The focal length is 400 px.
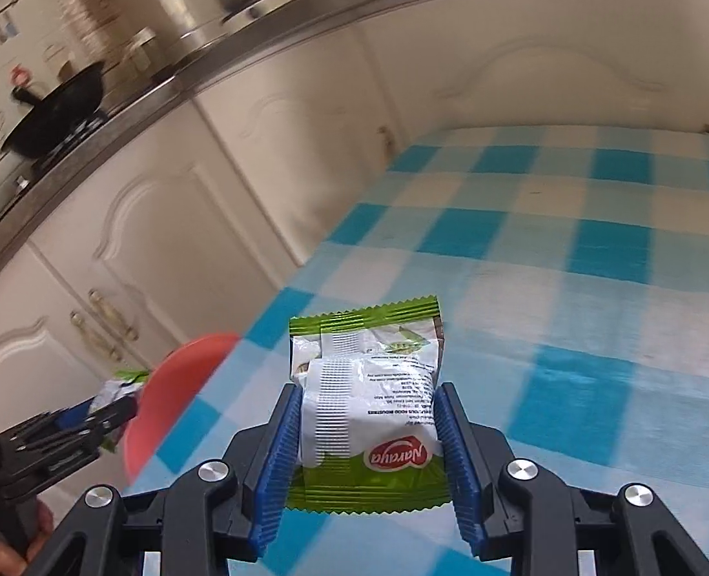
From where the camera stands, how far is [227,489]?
71 mm

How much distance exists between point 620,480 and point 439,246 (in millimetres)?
203

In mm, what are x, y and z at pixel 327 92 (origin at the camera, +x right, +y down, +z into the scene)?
(-41, -274, 510)

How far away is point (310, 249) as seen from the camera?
869 millimetres

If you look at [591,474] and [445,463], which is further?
[591,474]

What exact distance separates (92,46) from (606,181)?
133.7 cm

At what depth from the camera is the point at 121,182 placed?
0.61 meters

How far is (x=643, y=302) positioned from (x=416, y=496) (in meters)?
0.17

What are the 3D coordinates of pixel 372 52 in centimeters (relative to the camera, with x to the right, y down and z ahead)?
(1.8, -28.6, 42.2)

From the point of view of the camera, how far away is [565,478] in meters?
0.14

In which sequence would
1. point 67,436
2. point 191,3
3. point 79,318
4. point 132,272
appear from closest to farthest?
point 67,436
point 79,318
point 132,272
point 191,3

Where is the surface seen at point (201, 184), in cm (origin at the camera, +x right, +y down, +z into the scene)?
(-30.7, -20.6, 73.5)

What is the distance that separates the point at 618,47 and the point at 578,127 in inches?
3.91

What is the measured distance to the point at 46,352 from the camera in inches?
21.20

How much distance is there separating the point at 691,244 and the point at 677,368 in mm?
99

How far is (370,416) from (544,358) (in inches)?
4.79

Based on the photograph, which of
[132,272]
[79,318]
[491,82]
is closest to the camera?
[491,82]

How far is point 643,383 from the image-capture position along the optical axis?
15.0 cm

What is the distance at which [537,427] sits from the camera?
0.16 meters

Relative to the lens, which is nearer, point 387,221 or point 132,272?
point 387,221

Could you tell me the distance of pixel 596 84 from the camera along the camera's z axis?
303 mm

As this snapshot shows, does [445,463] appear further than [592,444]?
No

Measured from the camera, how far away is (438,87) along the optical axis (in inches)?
16.31
